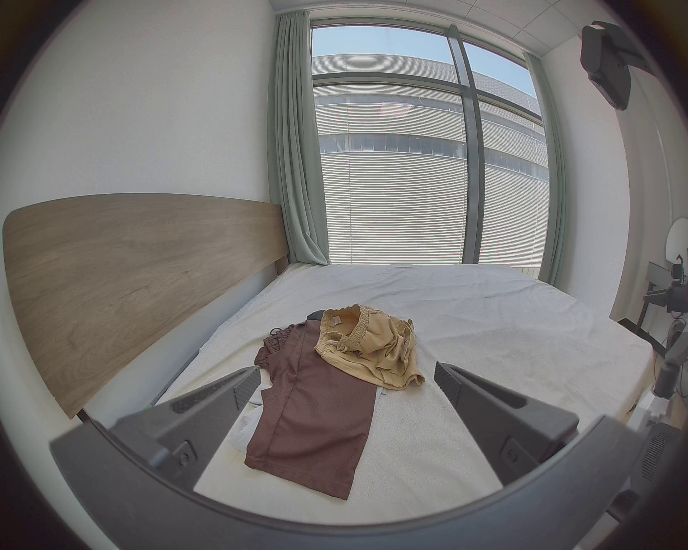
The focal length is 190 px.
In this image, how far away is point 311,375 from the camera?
37.1 cm

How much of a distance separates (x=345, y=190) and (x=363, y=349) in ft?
4.23

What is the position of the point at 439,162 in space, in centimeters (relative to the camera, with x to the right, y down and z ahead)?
(82.3, -97.0, 133.4)

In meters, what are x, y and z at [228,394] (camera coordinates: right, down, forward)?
(-0.048, 0.050, 0.062)

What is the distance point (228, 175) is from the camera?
2.537ft

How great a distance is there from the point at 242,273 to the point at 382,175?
4.113 ft

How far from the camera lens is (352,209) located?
4.715 feet

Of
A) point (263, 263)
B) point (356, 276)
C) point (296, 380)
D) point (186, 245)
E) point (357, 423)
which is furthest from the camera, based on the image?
point (356, 276)

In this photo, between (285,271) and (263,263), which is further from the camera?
(285,271)

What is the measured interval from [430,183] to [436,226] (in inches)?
14.56

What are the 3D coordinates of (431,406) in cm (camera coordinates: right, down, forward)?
(18.9, 28.2, 32.3)

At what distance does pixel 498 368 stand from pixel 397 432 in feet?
1.12

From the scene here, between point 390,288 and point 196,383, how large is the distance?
886 millimetres

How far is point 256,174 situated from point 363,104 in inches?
41.90

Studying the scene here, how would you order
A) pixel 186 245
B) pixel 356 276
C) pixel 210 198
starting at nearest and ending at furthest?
pixel 186 245 → pixel 210 198 → pixel 356 276

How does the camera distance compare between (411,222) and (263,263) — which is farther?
(411,222)

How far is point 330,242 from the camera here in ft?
4.93

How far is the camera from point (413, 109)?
1.20 meters

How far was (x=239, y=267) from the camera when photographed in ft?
2.61

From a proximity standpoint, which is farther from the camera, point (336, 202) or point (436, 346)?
point (336, 202)

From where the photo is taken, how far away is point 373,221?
4.814 feet

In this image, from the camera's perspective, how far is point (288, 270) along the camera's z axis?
1.26 metres

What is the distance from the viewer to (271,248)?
3.785ft
